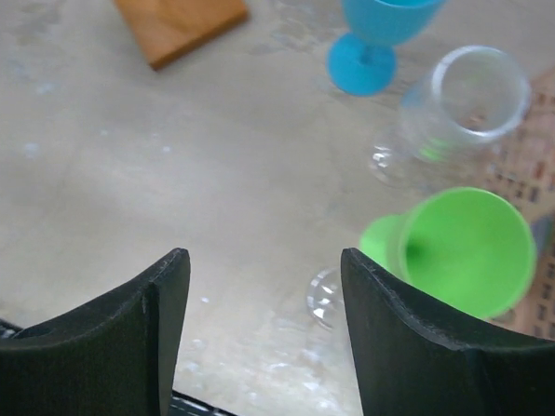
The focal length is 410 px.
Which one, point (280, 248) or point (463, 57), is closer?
point (463, 57)

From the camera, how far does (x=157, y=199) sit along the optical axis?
427 millimetres

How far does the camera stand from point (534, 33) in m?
0.441

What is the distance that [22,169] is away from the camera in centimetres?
43.2

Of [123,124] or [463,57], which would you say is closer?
[463,57]

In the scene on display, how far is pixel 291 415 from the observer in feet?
1.323

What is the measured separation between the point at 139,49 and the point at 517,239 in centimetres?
40.7

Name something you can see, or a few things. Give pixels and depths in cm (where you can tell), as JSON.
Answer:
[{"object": "clear glass", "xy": [463, 106]}, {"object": "blue goblet", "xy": [377, 22], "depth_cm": 29.6}, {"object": "green goblet", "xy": [463, 250], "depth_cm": 31.2}]

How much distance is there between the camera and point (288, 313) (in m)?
0.414

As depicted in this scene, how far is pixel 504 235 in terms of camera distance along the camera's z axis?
267mm

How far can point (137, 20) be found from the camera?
426 millimetres

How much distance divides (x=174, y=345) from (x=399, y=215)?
0.341 meters

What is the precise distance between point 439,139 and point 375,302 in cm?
20.8

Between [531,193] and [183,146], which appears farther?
[183,146]

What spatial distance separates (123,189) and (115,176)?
0.056ft

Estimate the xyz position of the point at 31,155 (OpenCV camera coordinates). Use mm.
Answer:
(-269, -57, 434)

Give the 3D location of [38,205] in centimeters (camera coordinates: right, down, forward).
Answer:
(-25.8, -0.3, 42.8)

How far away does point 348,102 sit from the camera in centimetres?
43.5
